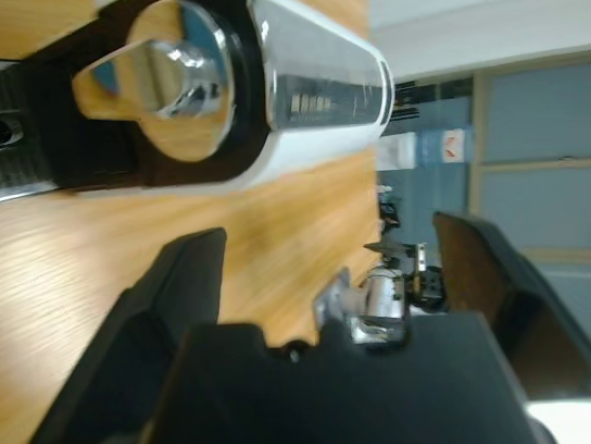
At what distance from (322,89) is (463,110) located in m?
2.537

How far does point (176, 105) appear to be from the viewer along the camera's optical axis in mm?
144

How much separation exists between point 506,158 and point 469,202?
1.269 ft

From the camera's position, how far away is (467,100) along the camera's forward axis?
2.267 m

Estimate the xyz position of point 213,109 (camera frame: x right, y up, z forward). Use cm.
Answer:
(-3.6, 4.9, 15.0)

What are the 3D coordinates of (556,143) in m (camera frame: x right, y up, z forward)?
(1.746, 0.531, 2.056)

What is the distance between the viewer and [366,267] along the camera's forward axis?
3.163 ft

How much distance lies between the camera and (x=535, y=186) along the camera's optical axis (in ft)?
7.074

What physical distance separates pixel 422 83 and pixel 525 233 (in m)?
1.341

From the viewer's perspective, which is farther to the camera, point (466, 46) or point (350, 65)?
point (466, 46)

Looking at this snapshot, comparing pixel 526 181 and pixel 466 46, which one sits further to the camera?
pixel 526 181

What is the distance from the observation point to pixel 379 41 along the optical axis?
228.9 centimetres

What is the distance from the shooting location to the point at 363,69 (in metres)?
0.218

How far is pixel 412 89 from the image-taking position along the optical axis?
7.982ft

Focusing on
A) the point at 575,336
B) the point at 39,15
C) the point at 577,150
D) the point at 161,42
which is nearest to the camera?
the point at 575,336

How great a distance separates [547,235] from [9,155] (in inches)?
110.14

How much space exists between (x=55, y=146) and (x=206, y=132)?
14.6 centimetres

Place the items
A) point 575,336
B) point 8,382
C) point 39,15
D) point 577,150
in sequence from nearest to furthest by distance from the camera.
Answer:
point 575,336
point 8,382
point 39,15
point 577,150

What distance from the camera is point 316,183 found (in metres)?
0.659

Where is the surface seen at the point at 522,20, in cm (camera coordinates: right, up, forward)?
(133.5, 119.0, 186.8)

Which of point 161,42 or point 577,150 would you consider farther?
point 577,150

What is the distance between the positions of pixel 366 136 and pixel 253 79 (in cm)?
12.5

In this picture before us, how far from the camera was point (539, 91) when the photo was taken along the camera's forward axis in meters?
2.053
